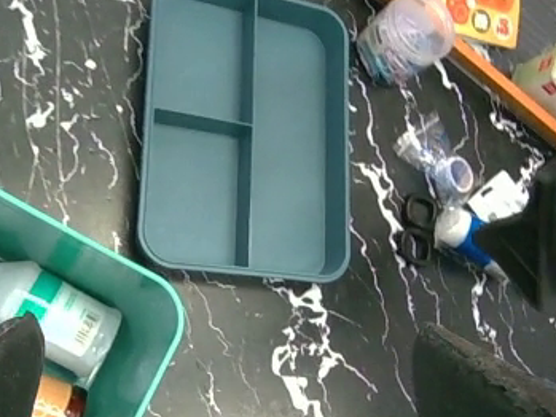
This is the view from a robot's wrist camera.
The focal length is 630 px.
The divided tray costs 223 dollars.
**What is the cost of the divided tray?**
223 dollars

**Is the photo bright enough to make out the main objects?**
Yes, it is bright enough

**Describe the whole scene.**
An empty teal tray with three compartments sits on a dark, marbled surface. A green bin holding bottles is at the lower left, and an assortment of small items, including a clear plastic container, lies to the right. Dark gripper parts show at the edges of the view.

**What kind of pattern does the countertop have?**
White marble-like veins on a dark background

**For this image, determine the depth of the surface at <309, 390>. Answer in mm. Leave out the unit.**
448

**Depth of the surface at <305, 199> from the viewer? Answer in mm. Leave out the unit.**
481

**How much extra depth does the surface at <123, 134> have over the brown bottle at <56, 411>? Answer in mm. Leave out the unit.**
103

